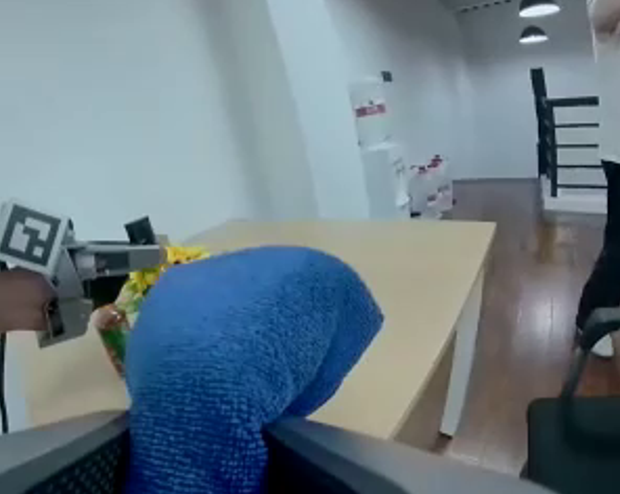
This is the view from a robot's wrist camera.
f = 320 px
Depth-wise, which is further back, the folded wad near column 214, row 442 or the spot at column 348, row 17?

spot at column 348, row 17

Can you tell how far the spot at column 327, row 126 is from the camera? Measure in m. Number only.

1.57

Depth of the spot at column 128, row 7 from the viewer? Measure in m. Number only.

0.91

